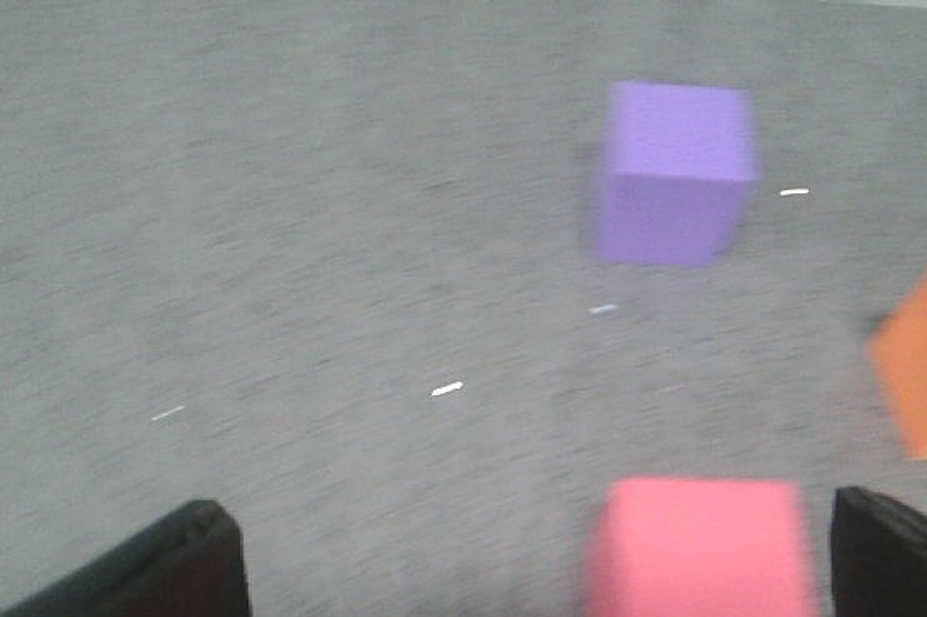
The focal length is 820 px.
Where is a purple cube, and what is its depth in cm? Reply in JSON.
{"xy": [679, 167], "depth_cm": 35.7}
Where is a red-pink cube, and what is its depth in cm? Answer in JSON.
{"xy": [702, 587], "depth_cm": 25.7}
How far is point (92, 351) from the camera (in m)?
0.351
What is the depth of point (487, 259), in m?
0.397
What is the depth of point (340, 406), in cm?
34.8
